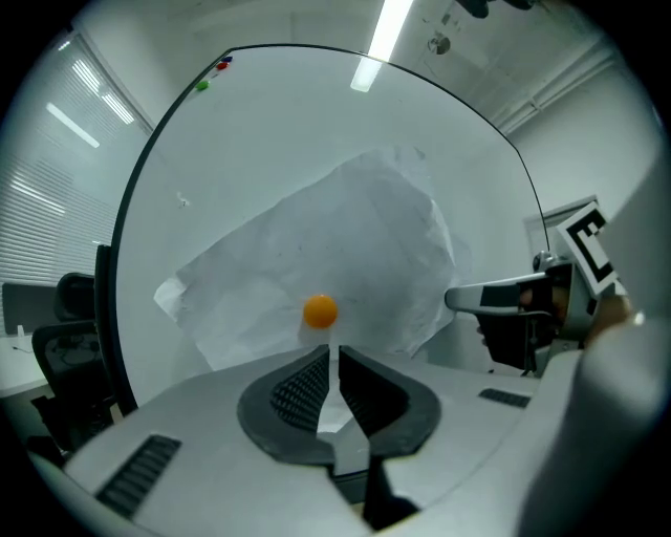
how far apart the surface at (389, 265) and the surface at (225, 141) 23.8 cm
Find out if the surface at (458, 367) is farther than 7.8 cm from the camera yes
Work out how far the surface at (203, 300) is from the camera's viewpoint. 10.9 cm
